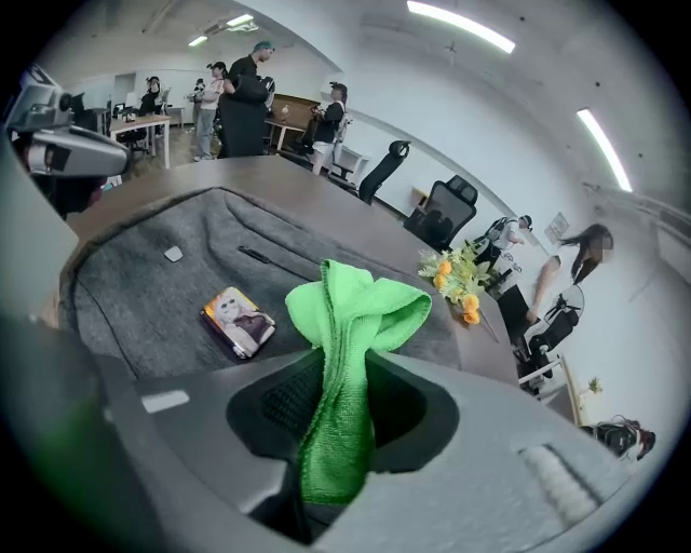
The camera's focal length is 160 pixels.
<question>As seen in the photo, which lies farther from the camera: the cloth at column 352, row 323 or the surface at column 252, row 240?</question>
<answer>The surface at column 252, row 240.</answer>
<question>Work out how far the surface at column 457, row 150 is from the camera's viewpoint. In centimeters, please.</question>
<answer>~209.4 centimeters.</answer>
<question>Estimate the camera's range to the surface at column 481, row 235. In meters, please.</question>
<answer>~2.650 meters.</answer>
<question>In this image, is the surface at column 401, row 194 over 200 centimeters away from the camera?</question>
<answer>Yes.</answer>
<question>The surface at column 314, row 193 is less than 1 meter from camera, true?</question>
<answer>Yes.</answer>
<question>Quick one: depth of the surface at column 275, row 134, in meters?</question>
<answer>~2.961 meters.</answer>
